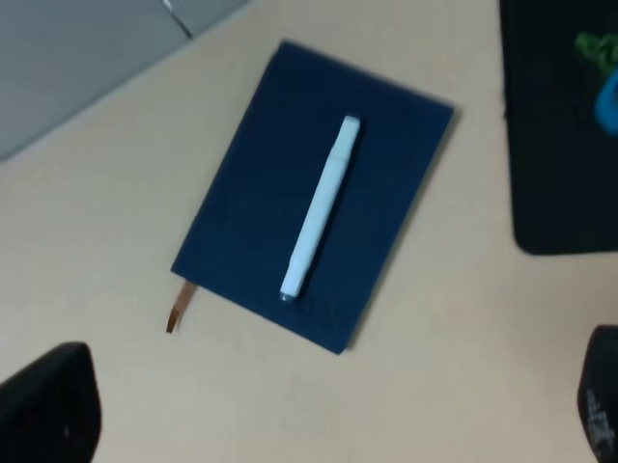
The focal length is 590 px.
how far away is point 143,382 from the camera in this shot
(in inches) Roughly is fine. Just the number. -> 19
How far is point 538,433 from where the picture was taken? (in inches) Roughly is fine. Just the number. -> 17
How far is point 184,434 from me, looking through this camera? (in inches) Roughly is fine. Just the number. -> 19
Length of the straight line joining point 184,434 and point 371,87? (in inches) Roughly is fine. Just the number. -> 13
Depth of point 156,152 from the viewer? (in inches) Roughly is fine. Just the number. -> 20
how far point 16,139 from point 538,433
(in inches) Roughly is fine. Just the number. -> 19
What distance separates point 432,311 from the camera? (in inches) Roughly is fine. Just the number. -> 18
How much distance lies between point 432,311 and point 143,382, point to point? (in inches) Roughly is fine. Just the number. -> 9
